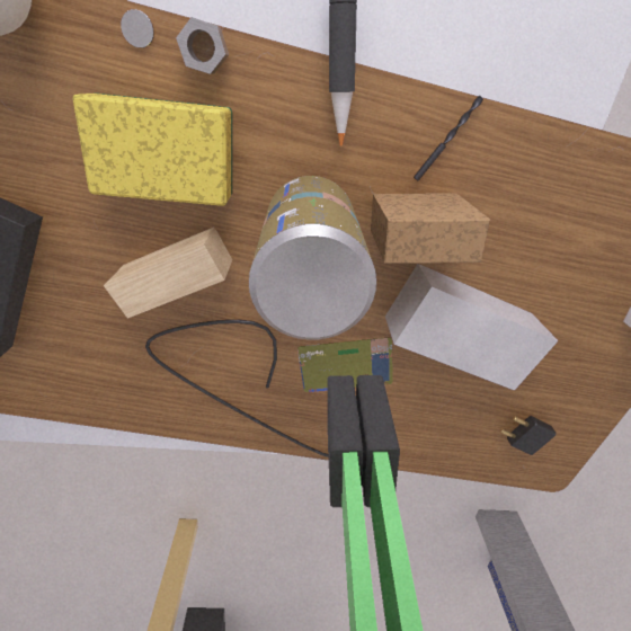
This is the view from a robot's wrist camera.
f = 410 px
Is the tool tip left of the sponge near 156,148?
no
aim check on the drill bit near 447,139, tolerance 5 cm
no
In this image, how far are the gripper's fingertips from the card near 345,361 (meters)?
0.227
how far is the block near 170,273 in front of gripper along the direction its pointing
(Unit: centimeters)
15.1
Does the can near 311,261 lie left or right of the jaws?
left
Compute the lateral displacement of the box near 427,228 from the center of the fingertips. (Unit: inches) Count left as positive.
-2.1
